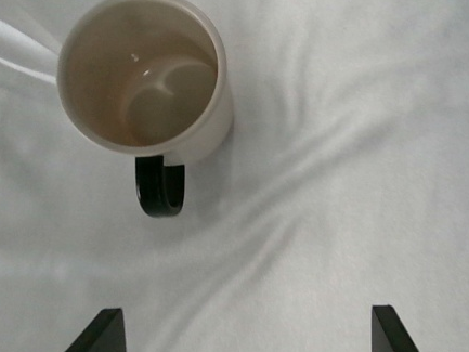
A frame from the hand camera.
the mug at (x=145, y=77) lateral side relative to the gripper: left
Hand cam up/down from the gripper axis for the mug at (x=145, y=77): up
gripper advance to level with the mug at (x=145, y=77): 15.7 cm
